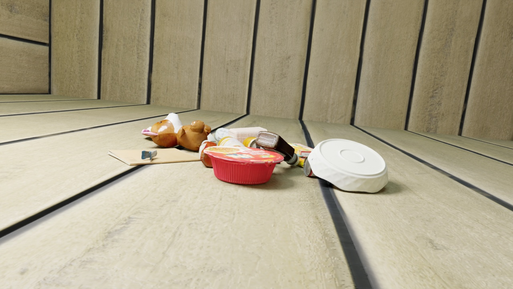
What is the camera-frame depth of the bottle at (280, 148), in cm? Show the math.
Edges: (257, 134), (299, 158)
True size parallel to the image plane ≈ 13.3 cm
Size in the image = sqrt((299 - 257)^2 + (158 - 134)^2) = 48 px
Focal length ≈ 370 px
Depth = focal length * true size / size in the image = 370 * 13.3 / 48 = 102.5 cm
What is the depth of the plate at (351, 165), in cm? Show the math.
Edges: (312, 150), (387, 182)
True size parallel to the image plane ≈ 20.6 cm
Size in the image = sqrt((387 - 312)^2 + (182 - 150)^2) = 82 px
Depth = focal length * true size / size in the image = 370 * 20.6 / 82 = 93.0 cm
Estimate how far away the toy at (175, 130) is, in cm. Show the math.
Edges: (141, 130), (199, 146)
True size parallel to the image plane ≈ 19.5 cm
Size in the image = sqrt((199 - 141)^2 + (146 - 130)^2) = 60 px
Depth = focal length * true size / size in the image = 370 * 19.5 / 60 = 120.2 cm
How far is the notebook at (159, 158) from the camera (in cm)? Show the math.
Edges: (114, 157), (197, 155)
True size parallel to the image plane ≈ 23.2 cm
Size in the image = sqrt((197 - 114)^2 + (157 - 155)^2) = 83 px
Depth = focal length * true size / size in the image = 370 * 23.2 / 83 = 103.4 cm
